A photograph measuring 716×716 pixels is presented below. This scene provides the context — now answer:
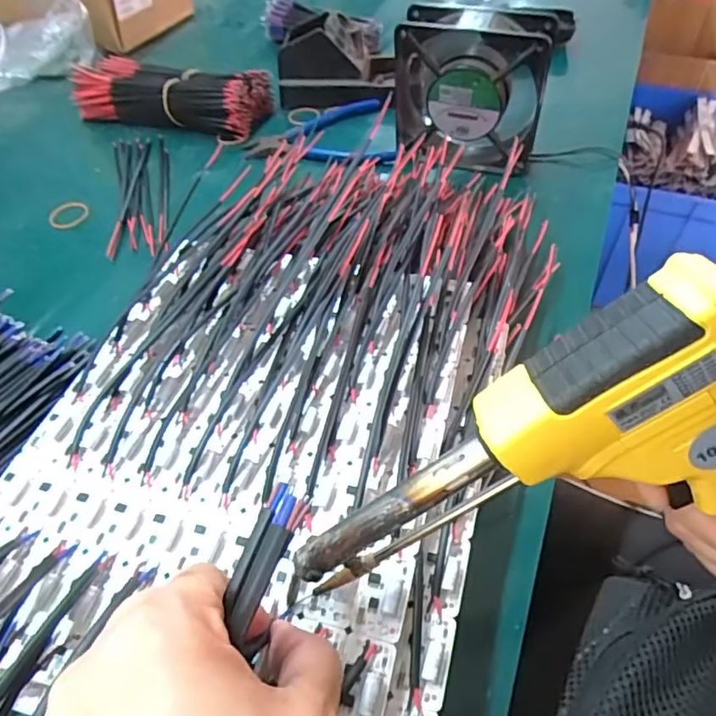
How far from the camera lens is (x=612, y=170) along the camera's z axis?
50.1 cm

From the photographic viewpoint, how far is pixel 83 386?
292 mm

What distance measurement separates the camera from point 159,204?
50.0cm

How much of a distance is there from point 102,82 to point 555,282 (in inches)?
19.98

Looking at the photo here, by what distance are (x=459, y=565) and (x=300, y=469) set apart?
81 millimetres

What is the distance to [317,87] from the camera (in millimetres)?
590

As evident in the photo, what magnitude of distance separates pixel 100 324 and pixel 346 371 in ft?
0.68

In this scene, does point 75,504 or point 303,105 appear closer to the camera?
point 75,504

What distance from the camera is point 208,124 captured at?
0.57m

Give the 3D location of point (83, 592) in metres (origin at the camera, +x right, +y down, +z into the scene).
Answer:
(-0.109, 0.093, 0.221)

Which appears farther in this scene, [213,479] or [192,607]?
[213,479]

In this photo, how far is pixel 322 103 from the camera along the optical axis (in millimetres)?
599

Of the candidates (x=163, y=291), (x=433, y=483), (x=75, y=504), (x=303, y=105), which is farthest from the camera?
(x=303, y=105)

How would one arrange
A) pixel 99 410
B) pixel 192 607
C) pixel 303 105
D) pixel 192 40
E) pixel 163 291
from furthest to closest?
pixel 192 40 → pixel 303 105 → pixel 163 291 → pixel 99 410 → pixel 192 607

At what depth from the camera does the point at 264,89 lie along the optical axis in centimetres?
58.3

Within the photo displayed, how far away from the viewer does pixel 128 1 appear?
69.1cm

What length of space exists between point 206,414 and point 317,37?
450 millimetres

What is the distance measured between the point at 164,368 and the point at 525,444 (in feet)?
0.67

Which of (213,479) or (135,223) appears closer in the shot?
(213,479)

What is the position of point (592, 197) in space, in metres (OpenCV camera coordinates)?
(0.202, -0.139, 0.481)

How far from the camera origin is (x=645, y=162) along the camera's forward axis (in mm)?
1375

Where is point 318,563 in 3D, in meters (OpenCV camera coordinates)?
(-0.014, 0.073, 0.197)

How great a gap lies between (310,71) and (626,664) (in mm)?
573
